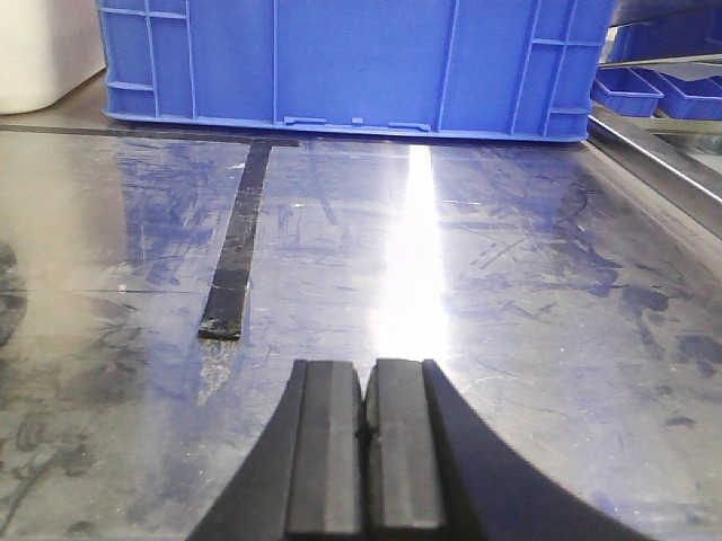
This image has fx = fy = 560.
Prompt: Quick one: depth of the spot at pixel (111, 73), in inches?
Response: 17.6

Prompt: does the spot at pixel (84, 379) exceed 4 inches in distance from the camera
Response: yes

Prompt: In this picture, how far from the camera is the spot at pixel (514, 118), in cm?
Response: 48.2

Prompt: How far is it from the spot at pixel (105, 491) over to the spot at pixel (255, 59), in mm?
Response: 364

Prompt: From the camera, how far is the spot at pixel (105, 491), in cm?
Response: 17.0

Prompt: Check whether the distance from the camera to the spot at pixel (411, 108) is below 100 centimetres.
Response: yes

